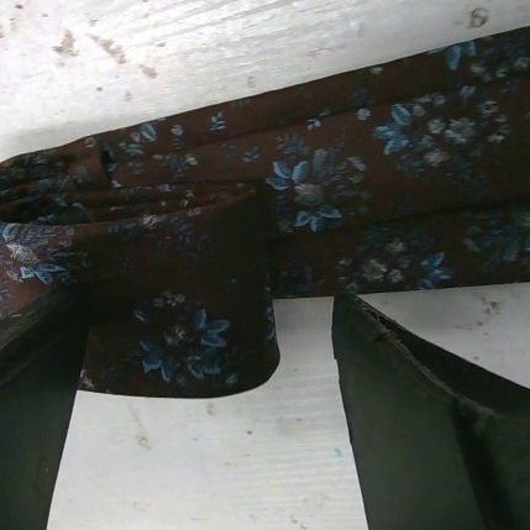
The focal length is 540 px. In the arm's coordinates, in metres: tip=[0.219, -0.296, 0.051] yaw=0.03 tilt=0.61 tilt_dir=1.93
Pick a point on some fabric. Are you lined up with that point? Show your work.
Fabric: pixel (525, 156)
Where the gripper would land, going straight down: (204, 300)
Gap right in the picture ~ 0.082 m
Gap up in the picture ~ 0.041 m
Picture right, in the arm's axes = (cos(yaw), sin(yaw)) = (cos(0.03), sin(0.03)) = (1.000, 0.030)
Picture up, in the arm's axes = (-sin(yaw), cos(yaw)) = (-0.030, 1.000)
Move = gap right * picture right + gap up * picture up = 0.082 * (1.000, 0.030) + 0.041 * (-0.030, 1.000) = (0.081, 0.043) m
New position = tip + move = (0.219, -0.296) + (0.081, 0.043) = (0.300, -0.253) m
Distance to move = sqrt(0.081**2 + 0.043**2) = 0.092 m
Lined up (within 0.02 m)? 0.092 >= 0.02, so no
